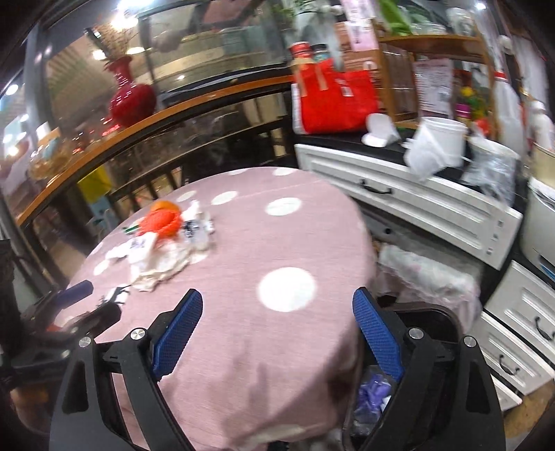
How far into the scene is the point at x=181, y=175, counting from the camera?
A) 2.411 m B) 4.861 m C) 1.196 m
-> C
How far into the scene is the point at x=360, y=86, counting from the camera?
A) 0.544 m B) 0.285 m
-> A
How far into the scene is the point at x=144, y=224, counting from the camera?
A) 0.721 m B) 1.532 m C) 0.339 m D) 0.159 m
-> C
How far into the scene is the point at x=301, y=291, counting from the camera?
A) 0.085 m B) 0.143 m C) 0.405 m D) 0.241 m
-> D
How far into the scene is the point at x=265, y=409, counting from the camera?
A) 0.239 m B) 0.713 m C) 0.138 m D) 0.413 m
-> C
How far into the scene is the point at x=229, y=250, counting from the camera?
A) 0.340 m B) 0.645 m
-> A
